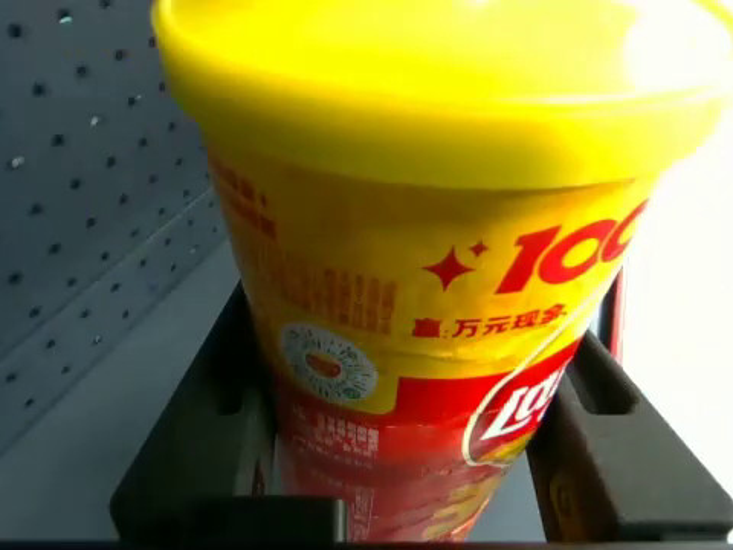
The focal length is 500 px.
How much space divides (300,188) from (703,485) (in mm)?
66

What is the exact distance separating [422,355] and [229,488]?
3.1cm

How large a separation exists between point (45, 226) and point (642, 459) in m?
0.283

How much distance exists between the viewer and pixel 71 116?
255 millimetres

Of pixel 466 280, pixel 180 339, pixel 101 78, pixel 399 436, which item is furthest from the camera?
pixel 180 339

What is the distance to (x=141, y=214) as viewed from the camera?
1.055 ft

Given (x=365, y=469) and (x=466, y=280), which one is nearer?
(x=466, y=280)

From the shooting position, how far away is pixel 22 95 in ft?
0.748

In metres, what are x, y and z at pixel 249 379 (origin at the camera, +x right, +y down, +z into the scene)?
(-0.020, 0.018, 0.086)

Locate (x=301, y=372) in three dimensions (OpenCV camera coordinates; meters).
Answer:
(-0.010, 0.015, 0.077)

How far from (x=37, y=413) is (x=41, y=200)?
122 mm

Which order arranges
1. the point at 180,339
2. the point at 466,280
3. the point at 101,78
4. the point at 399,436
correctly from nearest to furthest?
the point at 466,280 → the point at 399,436 → the point at 101,78 → the point at 180,339

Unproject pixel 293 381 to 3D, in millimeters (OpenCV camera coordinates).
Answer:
(-12, 17, 80)

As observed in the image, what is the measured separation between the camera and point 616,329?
1.182 feet

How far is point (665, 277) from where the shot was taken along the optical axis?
1.349 ft

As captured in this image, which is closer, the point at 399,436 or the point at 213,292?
the point at 399,436

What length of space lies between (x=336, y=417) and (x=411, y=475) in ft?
0.060

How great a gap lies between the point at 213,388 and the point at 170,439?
0.011 m

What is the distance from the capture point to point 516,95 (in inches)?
1.75

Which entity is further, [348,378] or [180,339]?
[180,339]

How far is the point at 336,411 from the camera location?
0.258ft

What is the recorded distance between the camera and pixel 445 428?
77 mm

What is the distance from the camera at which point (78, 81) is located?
0.831ft
